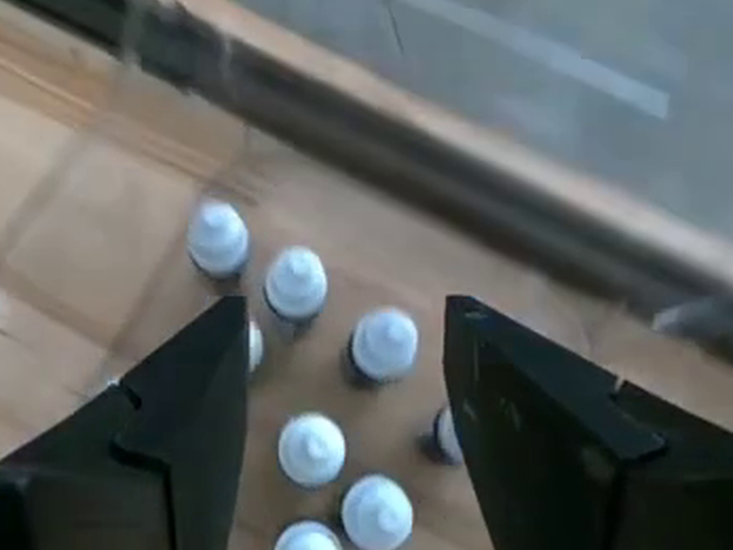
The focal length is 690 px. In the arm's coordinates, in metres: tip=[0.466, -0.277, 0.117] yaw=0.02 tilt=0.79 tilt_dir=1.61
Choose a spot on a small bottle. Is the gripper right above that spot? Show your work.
Small bottle: pixel (311, 447)
Where the gripper would land: (329, 419)
Error right in the image ≈ -0.006 m
Error up in the image ≈ -0.012 m
Image right, in the arm's axes = (cos(yaw), sin(yaw)) = (cos(0.02), sin(0.02)) = (1.000, 0.020)
Image up, in the arm's axes = (-sin(yaw), cos(yaw)) = (-0.020, 1.000)
Move = error right × image right + error up × image up = -0.006 × (1.000, 0.020) + (-0.012) × (-0.020, 1.000) = (-0.006, -0.012) m
Goal = tip + move = (0.466, -0.277) + (-0.006, -0.012) = (0.460, -0.289) m
Length of the move = √((-0.006)² + (-0.012)²) = 0.013 m
Lined up (within 0.02 m)? 0.013 < 0.02, so yes
